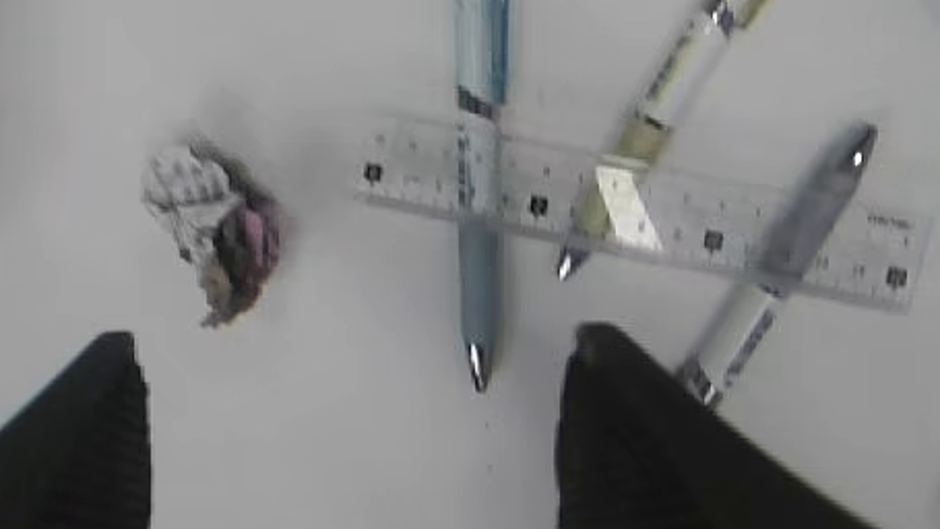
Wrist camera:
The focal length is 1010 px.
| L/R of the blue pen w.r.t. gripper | Right |
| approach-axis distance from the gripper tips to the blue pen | 174 millimeters |
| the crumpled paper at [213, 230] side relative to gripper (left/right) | Left |
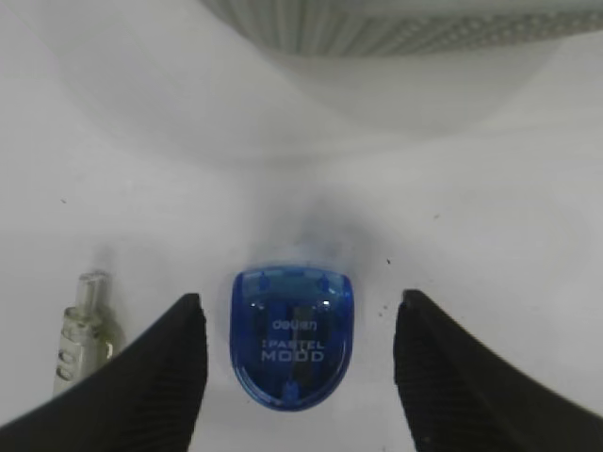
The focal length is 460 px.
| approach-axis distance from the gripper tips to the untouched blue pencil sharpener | 7 millimeters |
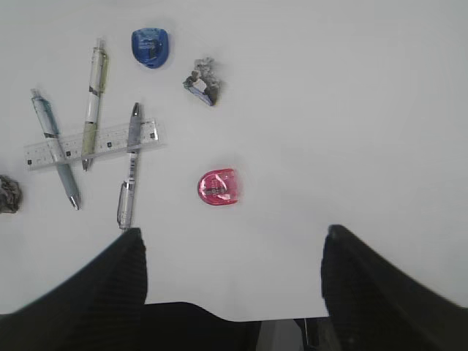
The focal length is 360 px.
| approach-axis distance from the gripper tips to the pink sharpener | 223 millimeters |
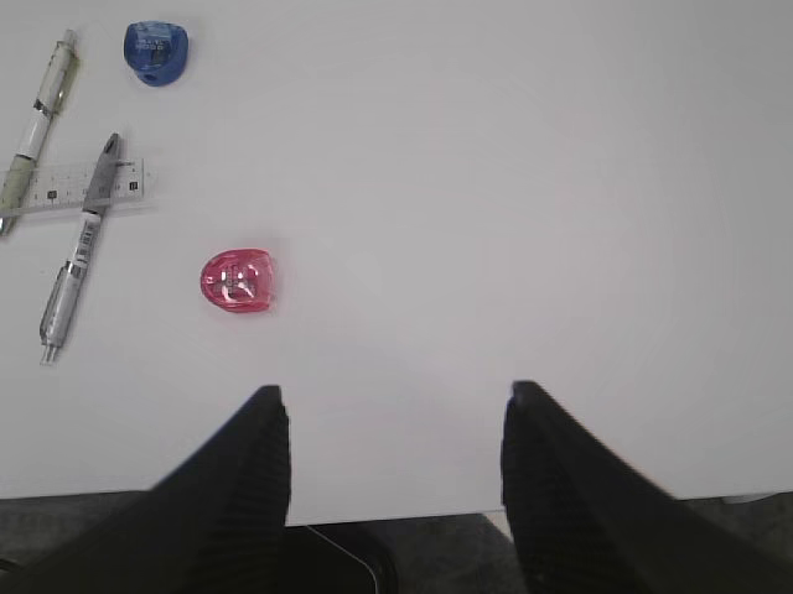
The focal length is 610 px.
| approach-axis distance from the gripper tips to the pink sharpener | 229 millimeters |
